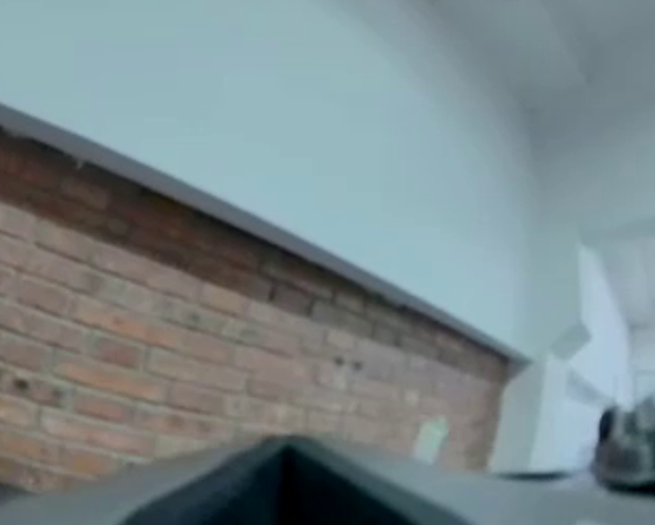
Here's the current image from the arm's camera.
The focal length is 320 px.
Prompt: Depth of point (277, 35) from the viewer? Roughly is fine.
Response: About 720 mm.

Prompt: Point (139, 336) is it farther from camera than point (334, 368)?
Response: No.

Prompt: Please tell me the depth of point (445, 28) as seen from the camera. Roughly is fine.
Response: About 1398 mm.

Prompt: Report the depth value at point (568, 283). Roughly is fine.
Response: About 1414 mm.

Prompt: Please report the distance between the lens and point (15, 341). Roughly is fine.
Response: About 404 mm.

